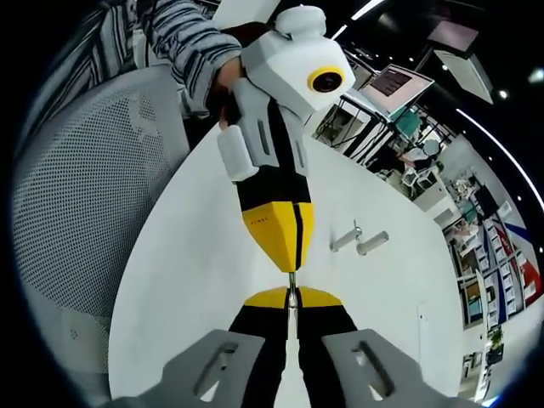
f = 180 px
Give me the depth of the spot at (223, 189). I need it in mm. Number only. 263
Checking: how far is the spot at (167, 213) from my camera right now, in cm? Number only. 20.0
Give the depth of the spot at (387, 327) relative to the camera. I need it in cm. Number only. 24.1
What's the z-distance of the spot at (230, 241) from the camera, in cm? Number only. 22.3
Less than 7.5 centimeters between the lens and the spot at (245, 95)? no
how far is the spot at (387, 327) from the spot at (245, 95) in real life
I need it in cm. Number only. 40.0
